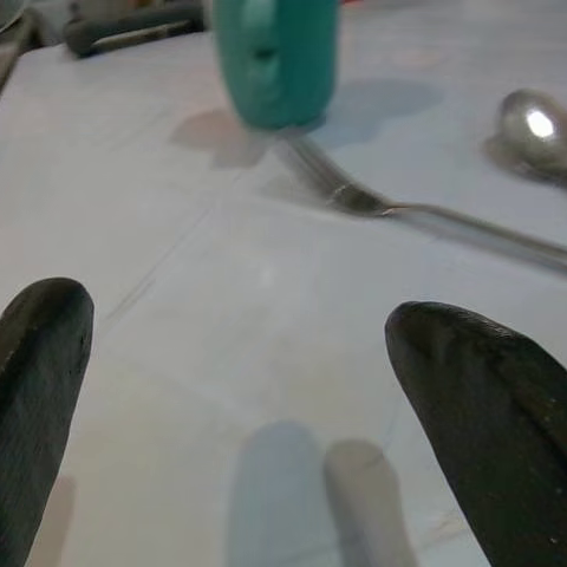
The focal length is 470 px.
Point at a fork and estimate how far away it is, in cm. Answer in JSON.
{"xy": [347, 194], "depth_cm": 23.3}
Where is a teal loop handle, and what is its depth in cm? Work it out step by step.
Position in the image: (261, 32)
Endpoints: (247, 52), (278, 51)
Span in the image = √((278 − 247)² + (52 − 51)²) = 31 px
True span ≈ 1.7 cm
Distance from the camera = focal length × true span / span in the image = 470 × 1.7 / 31 = 25.8 cm
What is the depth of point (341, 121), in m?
0.320
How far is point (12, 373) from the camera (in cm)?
6.6
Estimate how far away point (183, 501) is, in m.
0.132
